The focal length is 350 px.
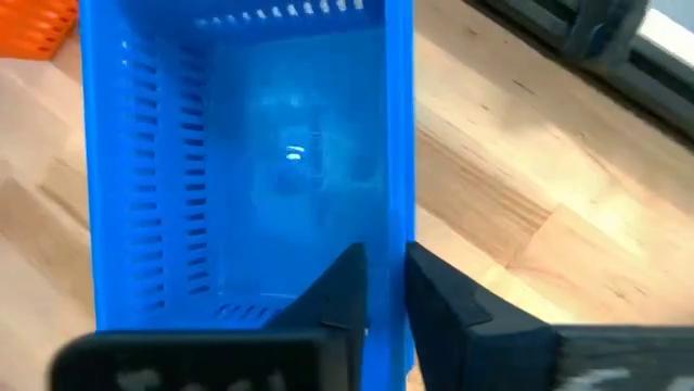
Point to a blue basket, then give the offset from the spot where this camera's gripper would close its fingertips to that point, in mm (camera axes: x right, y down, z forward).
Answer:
[249,163], offset (-63, -36, 72)

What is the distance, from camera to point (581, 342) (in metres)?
0.035

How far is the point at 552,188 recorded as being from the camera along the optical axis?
178 millimetres

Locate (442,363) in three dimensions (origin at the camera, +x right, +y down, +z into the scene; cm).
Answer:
(1.9, 3.4, 7.1)

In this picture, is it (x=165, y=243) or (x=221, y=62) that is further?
(x=221, y=62)

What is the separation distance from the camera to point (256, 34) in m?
0.169

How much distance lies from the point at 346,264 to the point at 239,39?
0.138m

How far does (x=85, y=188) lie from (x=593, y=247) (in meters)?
0.294

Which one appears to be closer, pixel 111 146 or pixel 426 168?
pixel 111 146

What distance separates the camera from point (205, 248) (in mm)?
178

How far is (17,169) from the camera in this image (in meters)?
0.223

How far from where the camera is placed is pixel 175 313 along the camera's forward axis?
15.7cm

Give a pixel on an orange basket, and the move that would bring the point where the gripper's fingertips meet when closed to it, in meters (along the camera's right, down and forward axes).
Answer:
(38, 24), offset (-0.181, -0.112, 0.081)

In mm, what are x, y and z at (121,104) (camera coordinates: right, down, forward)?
(-89, -36, 135)

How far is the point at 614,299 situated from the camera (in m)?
0.176

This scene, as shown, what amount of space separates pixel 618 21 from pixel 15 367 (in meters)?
0.387

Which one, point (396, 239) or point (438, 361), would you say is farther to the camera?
point (396, 239)

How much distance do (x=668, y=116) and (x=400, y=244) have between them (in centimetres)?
15.0

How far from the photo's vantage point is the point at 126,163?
13.7 centimetres
